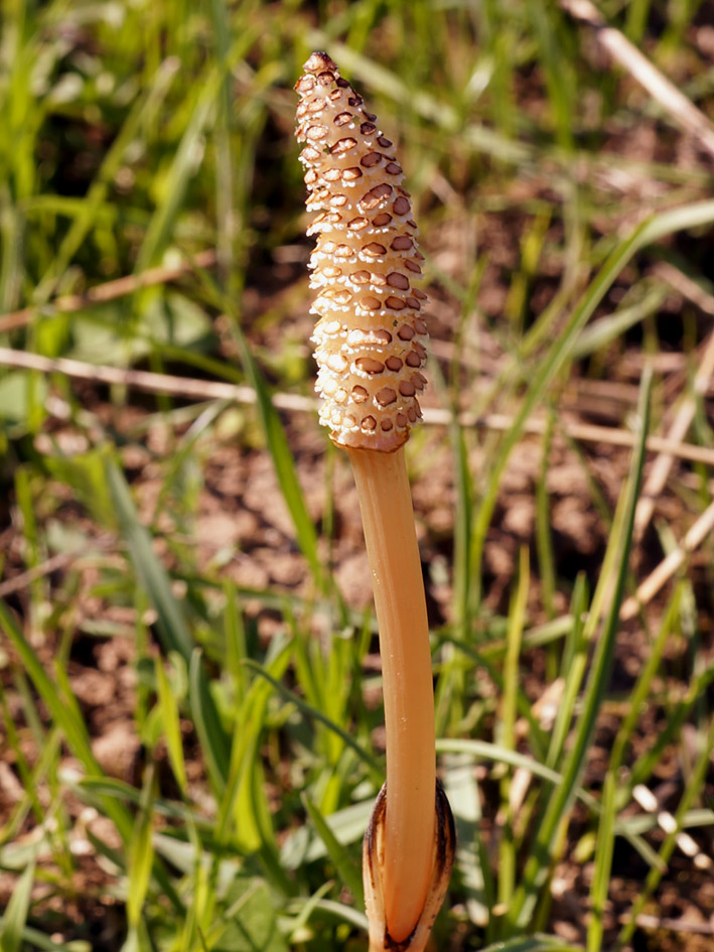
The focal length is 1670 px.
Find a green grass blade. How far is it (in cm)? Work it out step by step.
Location: (589, 696)
Opposite edges: (521, 926), (650, 374)
Span in pixels = √((650 - 521)² + (926 - 374)²) = 567 px
Actual span ≈ 5.2 cm
Distance = focal length × actual span / span in pixels = 1670 × 5.2 / 567 = 15.3 cm
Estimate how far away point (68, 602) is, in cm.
20.1
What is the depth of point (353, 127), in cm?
10.6
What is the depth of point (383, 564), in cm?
11.6
